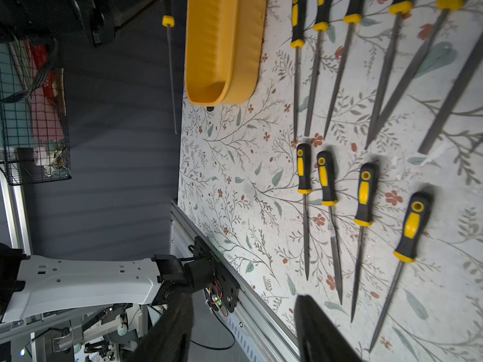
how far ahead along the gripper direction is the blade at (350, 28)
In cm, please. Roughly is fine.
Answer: Roughly 21 centimetres.
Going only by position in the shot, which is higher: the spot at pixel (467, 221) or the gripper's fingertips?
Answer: The spot at pixel (467, 221).
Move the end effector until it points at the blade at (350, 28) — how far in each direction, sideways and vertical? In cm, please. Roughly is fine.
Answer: Right 11 centimetres and up 13 centimetres.
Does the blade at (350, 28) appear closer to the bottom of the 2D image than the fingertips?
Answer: No.
